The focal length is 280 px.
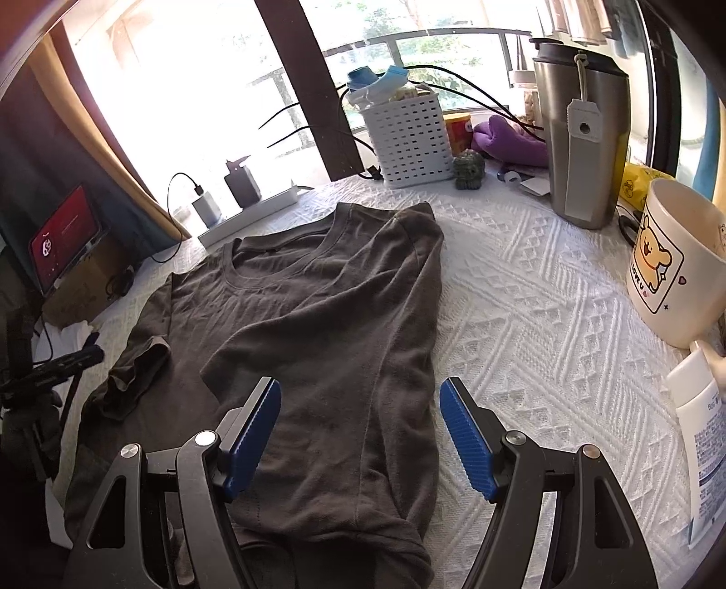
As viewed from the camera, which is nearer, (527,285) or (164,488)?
(164,488)

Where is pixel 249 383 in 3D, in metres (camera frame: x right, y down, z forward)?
(-0.083, 0.054, 0.189)

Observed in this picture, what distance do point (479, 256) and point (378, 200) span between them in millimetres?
168

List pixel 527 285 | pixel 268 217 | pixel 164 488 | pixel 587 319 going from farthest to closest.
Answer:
pixel 268 217, pixel 527 285, pixel 587 319, pixel 164 488

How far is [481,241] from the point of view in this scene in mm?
225

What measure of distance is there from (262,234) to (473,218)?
282 millimetres

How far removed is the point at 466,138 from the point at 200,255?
1.516 feet

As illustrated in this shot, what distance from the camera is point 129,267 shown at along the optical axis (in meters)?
0.474

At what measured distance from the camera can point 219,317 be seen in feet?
0.875

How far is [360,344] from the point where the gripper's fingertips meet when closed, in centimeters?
5.7

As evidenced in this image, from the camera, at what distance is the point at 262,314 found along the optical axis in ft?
0.807

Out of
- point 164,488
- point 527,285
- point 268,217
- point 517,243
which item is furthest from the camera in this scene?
point 268,217

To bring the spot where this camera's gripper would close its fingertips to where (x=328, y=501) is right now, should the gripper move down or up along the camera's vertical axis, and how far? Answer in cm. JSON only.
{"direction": "down", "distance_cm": 6.1}

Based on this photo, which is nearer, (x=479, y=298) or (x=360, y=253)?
(x=479, y=298)

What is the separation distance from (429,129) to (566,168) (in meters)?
0.169

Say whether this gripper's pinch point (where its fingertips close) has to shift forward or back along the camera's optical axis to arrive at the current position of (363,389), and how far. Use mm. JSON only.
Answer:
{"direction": "forward", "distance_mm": 33}

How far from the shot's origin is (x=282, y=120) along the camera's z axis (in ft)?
4.916

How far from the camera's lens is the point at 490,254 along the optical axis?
21.3cm

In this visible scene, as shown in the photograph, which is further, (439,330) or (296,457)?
(439,330)

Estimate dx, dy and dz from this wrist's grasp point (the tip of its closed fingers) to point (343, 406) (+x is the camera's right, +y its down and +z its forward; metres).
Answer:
(-0.012, 0.021, 0.032)

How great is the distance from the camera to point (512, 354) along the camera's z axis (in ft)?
0.505

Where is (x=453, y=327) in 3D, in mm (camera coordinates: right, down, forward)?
(62, 11, 181)

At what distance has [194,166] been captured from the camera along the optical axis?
150.6 cm

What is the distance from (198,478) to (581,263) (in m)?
0.266

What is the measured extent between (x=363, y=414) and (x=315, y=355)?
0.058 m

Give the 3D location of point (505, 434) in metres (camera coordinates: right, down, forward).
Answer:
(0.044, 0.038, 0.072)

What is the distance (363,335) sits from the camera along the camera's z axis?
188 mm
